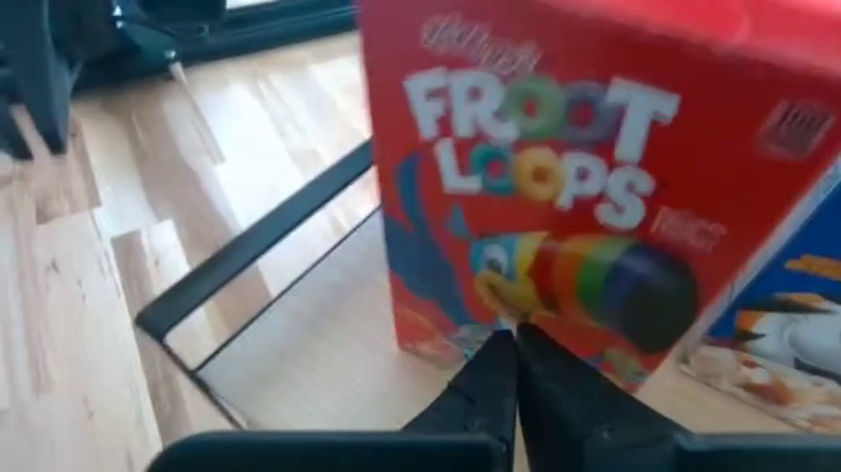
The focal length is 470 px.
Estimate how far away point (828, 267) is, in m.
0.110
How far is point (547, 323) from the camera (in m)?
0.099
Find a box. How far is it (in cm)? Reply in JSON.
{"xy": [611, 135], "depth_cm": 6.4}
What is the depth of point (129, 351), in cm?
30.7
